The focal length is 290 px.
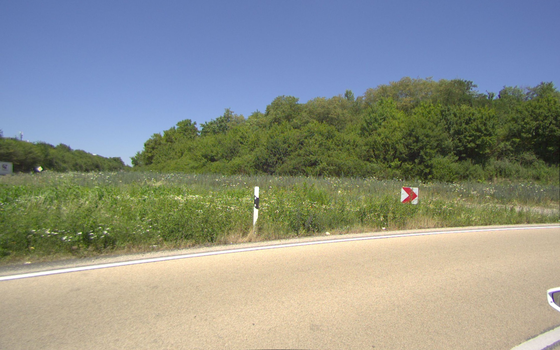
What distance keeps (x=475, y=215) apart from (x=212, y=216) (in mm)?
8208

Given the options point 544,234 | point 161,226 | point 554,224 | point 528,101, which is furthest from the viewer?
point 528,101

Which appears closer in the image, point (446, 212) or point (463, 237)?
point (463, 237)

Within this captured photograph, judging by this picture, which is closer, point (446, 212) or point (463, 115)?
point (446, 212)

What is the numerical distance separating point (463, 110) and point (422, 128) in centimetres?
645

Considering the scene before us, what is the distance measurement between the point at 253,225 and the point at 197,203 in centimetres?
187

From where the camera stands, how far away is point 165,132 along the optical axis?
7120cm

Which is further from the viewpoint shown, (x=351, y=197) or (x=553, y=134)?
(x=553, y=134)

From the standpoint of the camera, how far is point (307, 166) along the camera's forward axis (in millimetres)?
42933

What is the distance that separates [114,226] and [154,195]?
3057mm

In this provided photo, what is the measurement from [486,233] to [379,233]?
9.35 feet

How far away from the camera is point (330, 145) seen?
1807 inches

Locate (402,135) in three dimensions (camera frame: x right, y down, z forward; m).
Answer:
(17.29, -5.76, 41.15)

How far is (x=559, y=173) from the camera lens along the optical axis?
1296 inches

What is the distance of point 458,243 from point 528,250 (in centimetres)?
120

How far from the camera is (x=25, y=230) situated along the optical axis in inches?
198

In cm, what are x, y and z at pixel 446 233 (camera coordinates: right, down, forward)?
(405, 134, 709)

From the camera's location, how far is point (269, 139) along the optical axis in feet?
168

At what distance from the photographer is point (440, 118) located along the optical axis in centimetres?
4051

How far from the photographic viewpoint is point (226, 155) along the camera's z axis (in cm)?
5263

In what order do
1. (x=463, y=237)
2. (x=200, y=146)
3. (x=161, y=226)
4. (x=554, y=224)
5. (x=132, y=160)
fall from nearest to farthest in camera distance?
1. (x=161, y=226)
2. (x=463, y=237)
3. (x=554, y=224)
4. (x=200, y=146)
5. (x=132, y=160)

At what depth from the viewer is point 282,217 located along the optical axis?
7319 millimetres

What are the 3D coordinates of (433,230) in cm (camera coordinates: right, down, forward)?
(390, 132, 738)
